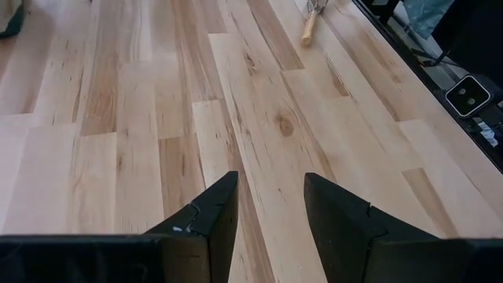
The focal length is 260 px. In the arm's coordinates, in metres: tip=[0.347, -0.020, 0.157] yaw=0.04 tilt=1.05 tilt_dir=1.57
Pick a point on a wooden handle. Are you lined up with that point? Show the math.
Wooden handle: pixel (306, 39)
Where the gripper would land if it went straight down: (253, 273)
Gap right in the image ~ 0.087 m
Gap up in the image ~ 0.343 m
Image right, in the arm's axes = (cos(yaw), sin(yaw)) = (cos(0.04), sin(0.04)) = (0.999, 0.040)
Image up, in the arm's axes = (-sin(yaw), cos(yaw)) = (-0.040, 0.999)
Move = gap right * image right + gap up * image up = 0.087 * (0.999, 0.040) + 0.343 * (-0.040, 0.999) = (0.073, 0.346) m
New position = tip + move = (0.347, -0.020) + (0.073, 0.346) = (0.420, 0.326) m
Distance to move = sqrt(0.073**2 + 0.346**2) = 0.354 m
Lined up (within 0.02 m)? 0.354 >= 0.02, so no
